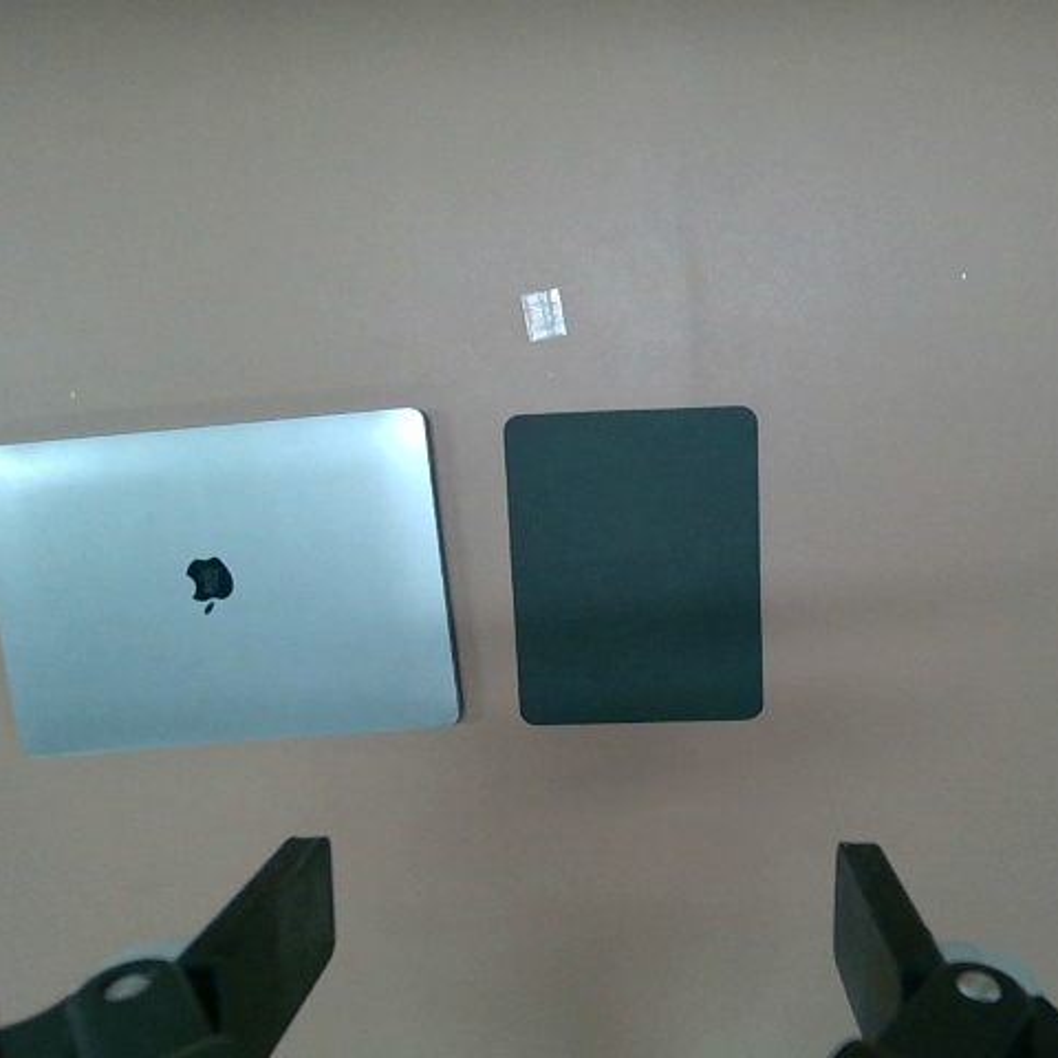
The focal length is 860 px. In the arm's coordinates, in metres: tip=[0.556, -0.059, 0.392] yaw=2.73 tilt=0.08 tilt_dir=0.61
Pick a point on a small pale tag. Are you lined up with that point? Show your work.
Small pale tag: pixel (543, 314)
Where the gripper would land: (648, 541)
Error right in the picture ~ -0.064 m
Error up in the picture ~ 0.146 m
Picture right, in the arm's axes = (cos(yaw), sin(yaw)) = (cos(2.73), sin(2.73)) = (-0.916, 0.400)
Picture up, in the arm's axes = (-sin(yaw), cos(yaw)) = (-0.400, -0.916)
Move = error right * picture right + error up * picture up = -0.064 * (-0.916, 0.400) + 0.146 * (-0.400, -0.916) = (0.000, -0.159) m
New position = tip + move = (0.556, -0.059) + (0.000, -0.159) = (0.556, -0.218) m
Distance to move = sqrt(0.000**2 + (-0.159)**2) = 0.159 m
Lined up (within 0.02 m)? 0.159 >= 0.02, so no
